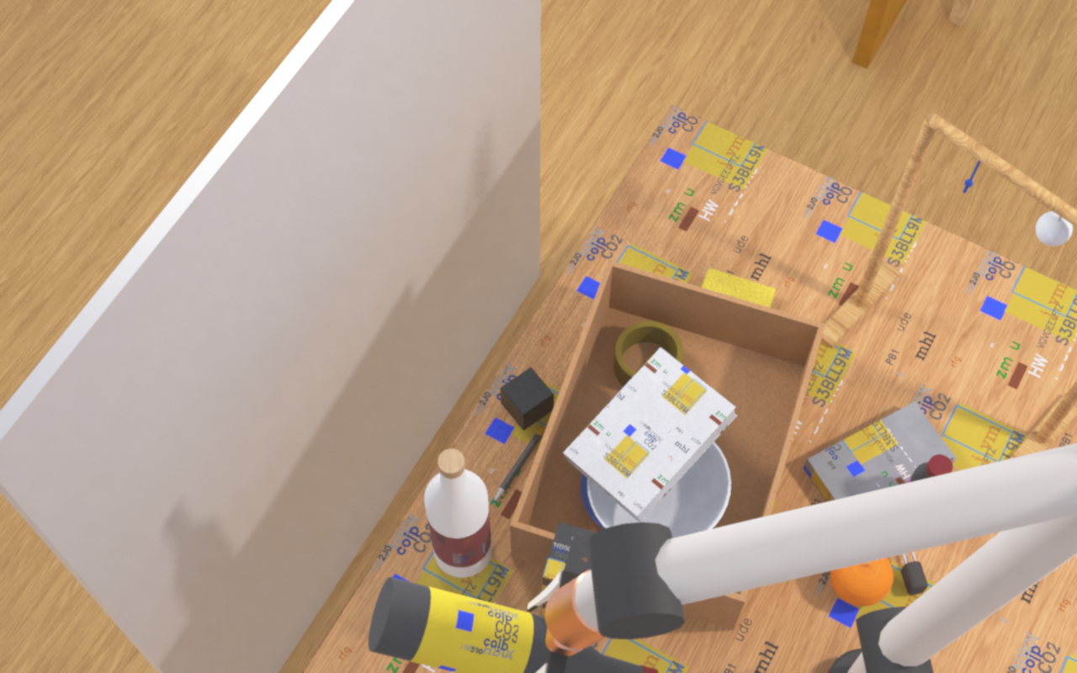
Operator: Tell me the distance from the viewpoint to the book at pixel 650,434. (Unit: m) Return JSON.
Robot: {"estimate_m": 1.89}
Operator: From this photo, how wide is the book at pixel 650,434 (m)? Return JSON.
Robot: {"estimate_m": 0.13}
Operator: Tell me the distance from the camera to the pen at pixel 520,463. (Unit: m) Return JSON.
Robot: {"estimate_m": 1.99}
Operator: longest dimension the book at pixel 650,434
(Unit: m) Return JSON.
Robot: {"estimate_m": 0.19}
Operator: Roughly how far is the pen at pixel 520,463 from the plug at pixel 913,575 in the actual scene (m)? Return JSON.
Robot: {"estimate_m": 0.53}
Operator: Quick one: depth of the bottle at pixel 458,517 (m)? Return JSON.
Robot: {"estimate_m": 1.76}
